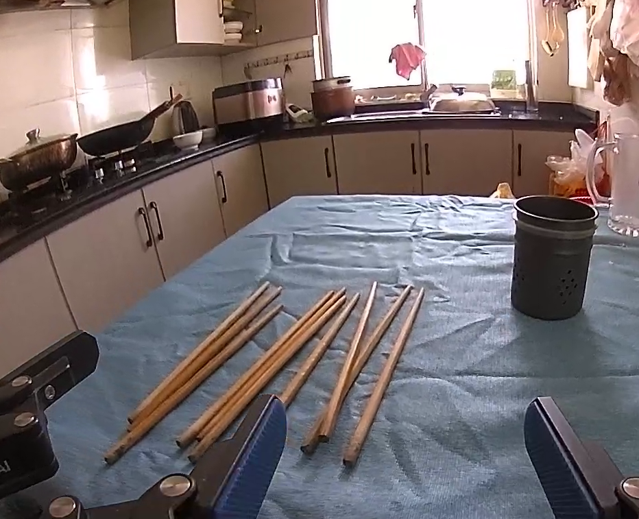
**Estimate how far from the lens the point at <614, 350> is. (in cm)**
28.6 centimetres

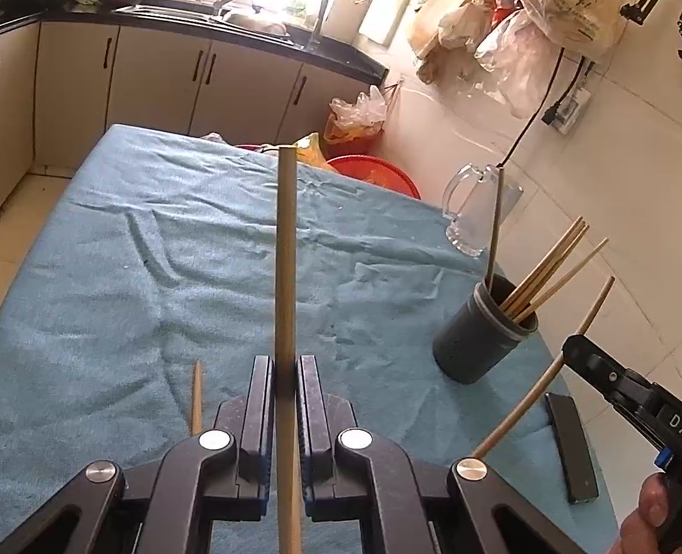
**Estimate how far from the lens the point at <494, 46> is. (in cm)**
65.6 centimetres

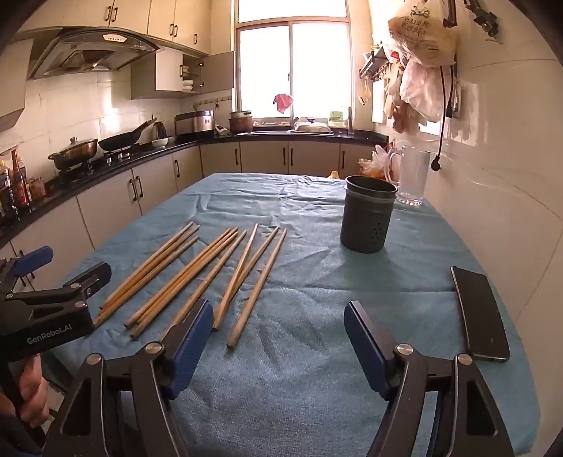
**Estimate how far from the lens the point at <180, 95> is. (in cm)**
182.0 centimetres

